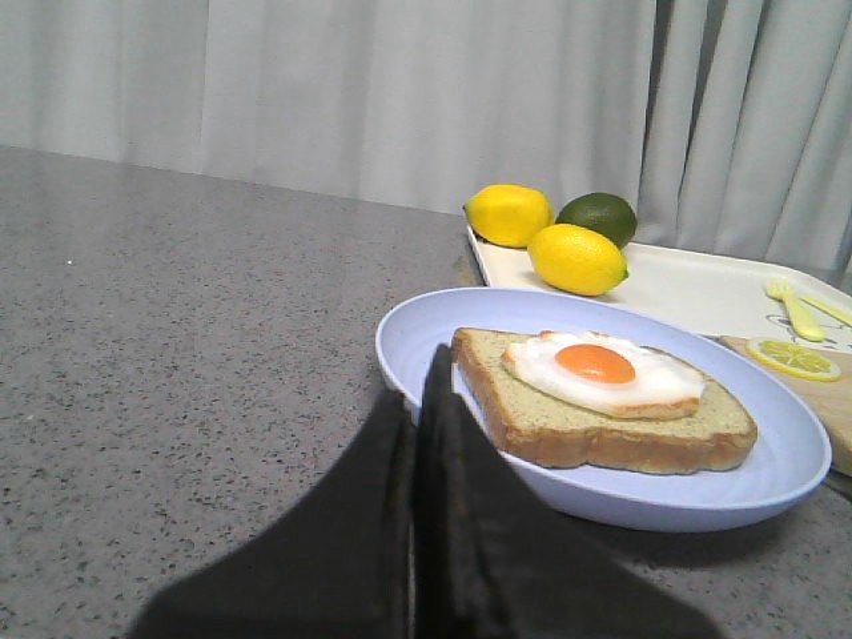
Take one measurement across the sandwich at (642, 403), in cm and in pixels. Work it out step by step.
Real size ≈ 14.2 cm
Endpoints: (473, 394), (746, 410)
Apparent size = √((746 − 473)² + (410 − 394)²) = 273 px
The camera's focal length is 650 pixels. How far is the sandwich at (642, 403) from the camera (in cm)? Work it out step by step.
Depth = focal length × real size / apparent size = 650 × 14.2 / 273 = 33.8 cm
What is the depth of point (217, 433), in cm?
28.7
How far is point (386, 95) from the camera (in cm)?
74.6
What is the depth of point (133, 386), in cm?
31.3
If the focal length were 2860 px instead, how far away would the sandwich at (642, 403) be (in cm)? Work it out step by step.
Depth = focal length × real size / apparent size = 2860 × 14.2 / 273 = 148.8 cm
